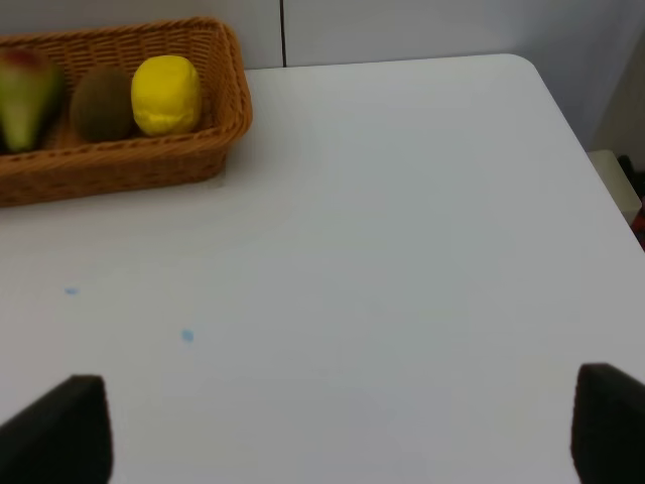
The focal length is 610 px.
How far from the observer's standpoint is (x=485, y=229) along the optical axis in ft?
1.69

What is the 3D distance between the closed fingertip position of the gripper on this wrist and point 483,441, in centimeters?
30.2

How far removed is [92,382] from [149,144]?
40.2 centimetres

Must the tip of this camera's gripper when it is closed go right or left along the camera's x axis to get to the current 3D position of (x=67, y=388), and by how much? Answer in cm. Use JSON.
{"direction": "left", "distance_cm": 5.0}

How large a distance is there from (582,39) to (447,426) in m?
0.51

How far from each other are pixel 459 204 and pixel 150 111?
0.28 meters

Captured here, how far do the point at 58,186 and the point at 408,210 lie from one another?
298mm

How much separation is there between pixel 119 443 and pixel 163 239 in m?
0.18

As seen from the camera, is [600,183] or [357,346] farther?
[600,183]

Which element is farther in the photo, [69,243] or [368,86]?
[368,86]

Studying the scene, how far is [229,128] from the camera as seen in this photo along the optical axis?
1.647ft

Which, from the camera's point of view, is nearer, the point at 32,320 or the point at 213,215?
the point at 32,320

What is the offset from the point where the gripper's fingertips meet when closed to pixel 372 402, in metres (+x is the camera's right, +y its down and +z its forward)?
(0.029, 0.074, 0.287)

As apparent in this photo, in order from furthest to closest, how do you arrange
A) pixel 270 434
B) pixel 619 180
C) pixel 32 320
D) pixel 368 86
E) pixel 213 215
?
pixel 619 180 > pixel 368 86 > pixel 213 215 > pixel 32 320 > pixel 270 434

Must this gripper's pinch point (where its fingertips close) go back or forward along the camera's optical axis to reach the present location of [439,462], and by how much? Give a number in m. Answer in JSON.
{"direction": "forward", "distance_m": 0.260}

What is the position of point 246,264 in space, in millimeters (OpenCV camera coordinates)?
(-61, 15, 488)

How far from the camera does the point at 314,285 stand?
0.47 metres

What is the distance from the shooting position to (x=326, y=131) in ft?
1.99

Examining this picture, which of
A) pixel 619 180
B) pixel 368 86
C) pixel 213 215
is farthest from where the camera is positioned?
pixel 619 180

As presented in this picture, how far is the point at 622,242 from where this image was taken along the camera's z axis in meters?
0.51

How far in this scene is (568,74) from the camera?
73.8cm

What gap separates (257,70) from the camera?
0.68 m

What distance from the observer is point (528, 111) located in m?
0.63

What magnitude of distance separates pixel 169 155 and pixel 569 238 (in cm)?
33.5

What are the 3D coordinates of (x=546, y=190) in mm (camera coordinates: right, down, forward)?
(202, -50, 548)

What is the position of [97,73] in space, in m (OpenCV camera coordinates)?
(-0.200, -0.154, 0.546)

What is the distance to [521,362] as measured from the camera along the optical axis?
428 millimetres
